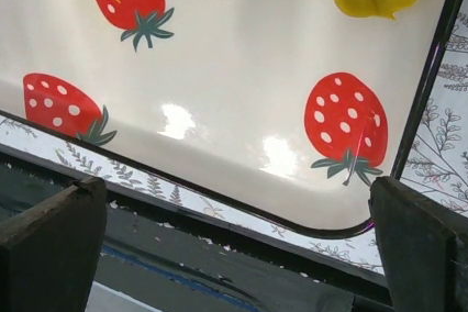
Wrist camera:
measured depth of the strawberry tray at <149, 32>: 0.257 metres.
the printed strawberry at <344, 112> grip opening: 0.042 metres.
